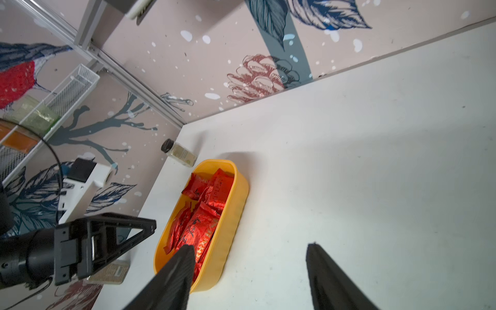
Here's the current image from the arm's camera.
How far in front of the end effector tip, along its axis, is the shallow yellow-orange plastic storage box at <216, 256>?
0.141 m ahead.

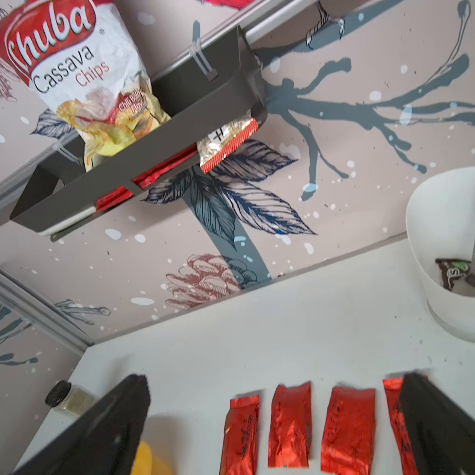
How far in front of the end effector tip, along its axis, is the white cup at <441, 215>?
0.255 m ahead.

